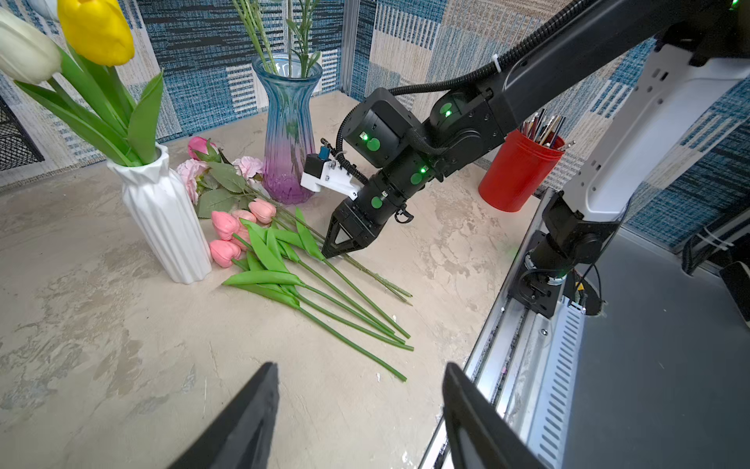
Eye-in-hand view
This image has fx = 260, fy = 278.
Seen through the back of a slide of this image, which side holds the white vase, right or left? right
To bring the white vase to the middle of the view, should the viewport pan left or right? left
